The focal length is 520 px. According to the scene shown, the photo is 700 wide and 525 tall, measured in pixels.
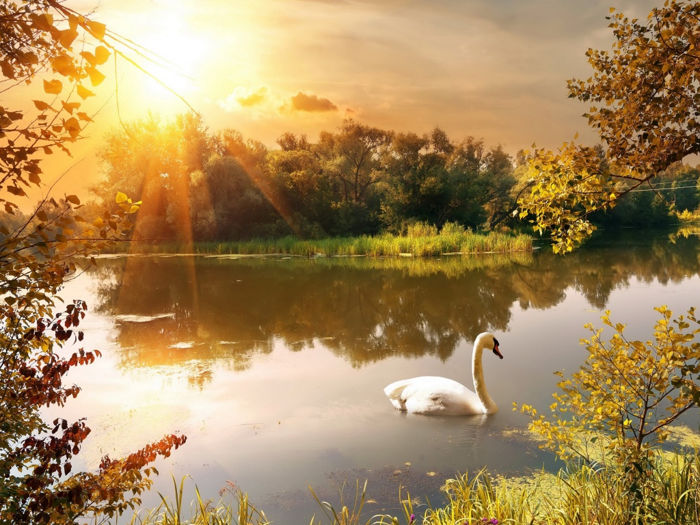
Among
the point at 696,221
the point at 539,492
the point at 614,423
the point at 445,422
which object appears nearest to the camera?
the point at 614,423

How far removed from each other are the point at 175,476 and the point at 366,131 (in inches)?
1275

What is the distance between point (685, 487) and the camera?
8.43ft

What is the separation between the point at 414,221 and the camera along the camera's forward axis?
90.7 ft

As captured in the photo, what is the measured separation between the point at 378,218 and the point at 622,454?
91.5ft

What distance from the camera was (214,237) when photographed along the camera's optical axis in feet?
94.8

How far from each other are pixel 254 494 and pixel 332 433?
119cm

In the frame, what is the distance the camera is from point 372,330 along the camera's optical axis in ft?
30.0

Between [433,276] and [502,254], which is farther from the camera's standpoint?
[502,254]

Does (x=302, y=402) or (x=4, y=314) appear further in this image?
(x=302, y=402)

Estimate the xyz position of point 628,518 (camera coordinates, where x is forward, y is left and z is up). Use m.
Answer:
(2.40, -1.31, -1.20)

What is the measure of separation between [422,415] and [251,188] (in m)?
25.4

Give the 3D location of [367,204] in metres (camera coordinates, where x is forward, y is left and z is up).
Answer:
(33.32, -1.14, 3.76)

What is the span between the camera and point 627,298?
36.7 ft

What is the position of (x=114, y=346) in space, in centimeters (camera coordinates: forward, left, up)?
(818, 366, -131)

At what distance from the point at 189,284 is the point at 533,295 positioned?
30.6ft

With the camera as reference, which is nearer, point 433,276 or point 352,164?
point 433,276

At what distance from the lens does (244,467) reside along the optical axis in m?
4.24

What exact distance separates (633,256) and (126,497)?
71.2 feet

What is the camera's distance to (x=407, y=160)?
3204 centimetres

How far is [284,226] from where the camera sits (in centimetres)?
2965

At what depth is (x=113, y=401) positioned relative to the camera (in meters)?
5.84

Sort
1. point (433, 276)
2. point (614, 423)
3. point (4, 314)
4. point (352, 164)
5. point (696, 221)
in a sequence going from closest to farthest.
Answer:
point (4, 314) → point (614, 423) → point (433, 276) → point (352, 164) → point (696, 221)
